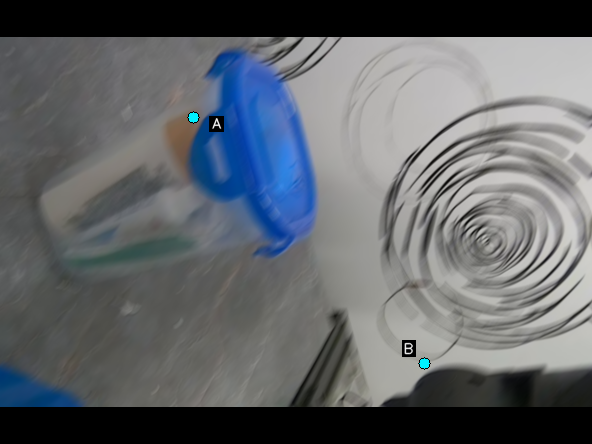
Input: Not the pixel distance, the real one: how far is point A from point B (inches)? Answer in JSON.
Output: {"answer_in": 25.2}
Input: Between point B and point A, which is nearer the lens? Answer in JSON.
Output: {"answer": "point A"}
